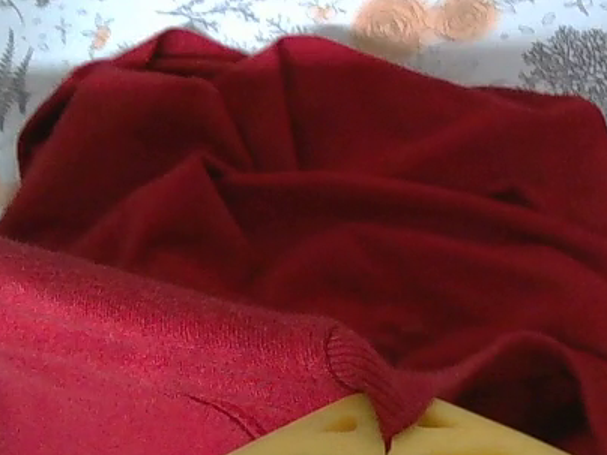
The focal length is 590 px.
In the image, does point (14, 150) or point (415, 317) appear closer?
point (415, 317)

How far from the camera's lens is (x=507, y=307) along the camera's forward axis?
0.25 meters

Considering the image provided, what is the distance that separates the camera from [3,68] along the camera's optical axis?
42.7cm

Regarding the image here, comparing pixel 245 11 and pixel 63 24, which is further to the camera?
pixel 63 24

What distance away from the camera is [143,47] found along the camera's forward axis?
0.37 meters

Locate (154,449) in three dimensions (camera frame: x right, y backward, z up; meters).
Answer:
(-0.062, -0.259, -0.093)

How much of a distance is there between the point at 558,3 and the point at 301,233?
17.7cm

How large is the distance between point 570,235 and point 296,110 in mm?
155

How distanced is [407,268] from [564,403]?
0.288 feet

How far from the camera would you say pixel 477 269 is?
0.26 metres

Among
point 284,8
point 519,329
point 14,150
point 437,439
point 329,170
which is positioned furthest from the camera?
point 14,150

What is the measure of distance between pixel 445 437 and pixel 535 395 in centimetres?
18.5

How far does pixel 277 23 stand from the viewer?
346 mm

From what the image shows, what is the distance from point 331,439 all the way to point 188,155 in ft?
0.87

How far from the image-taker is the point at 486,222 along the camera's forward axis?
0.858 ft

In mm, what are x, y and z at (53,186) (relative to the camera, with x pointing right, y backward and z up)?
(-139, -348, 23)

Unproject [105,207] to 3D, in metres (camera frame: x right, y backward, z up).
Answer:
(-0.108, -0.340, 0.011)

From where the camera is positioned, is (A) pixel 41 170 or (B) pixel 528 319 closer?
(B) pixel 528 319

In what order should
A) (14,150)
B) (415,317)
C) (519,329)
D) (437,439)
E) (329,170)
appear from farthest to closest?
(14,150) > (329,170) > (415,317) > (519,329) > (437,439)

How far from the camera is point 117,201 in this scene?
33.5 centimetres

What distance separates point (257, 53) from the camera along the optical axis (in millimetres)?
332

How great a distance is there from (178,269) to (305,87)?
4.55 inches

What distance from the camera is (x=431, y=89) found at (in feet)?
0.95
